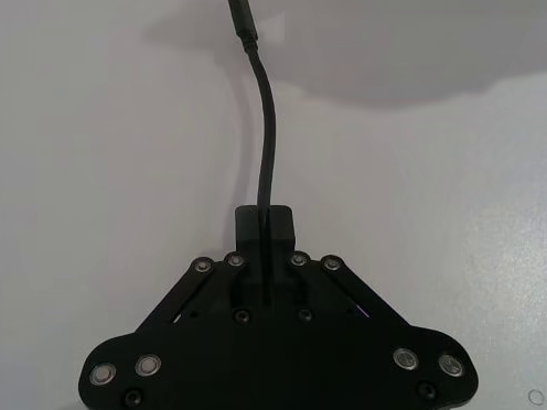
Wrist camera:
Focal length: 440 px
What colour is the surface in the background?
Pale grey or off-white

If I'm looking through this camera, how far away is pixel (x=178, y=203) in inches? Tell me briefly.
From the lens, pixel (x=178, y=203) is about 8.2 in away.

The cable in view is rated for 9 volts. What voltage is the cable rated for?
9 volts

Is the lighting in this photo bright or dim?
Fairly dim

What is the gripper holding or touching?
I can't see it clearly holding anything, though a cable runs up from its middle.

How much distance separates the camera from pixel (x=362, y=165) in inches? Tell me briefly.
The camera's distance to pixel (x=362, y=165) comes out to 8.2 in.

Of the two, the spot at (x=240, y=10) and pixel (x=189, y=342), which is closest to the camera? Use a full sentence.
Depth-wise, of the spot at (x=240, y=10) and pixel (x=189, y=342), the nearer is pixel (x=189, y=342).

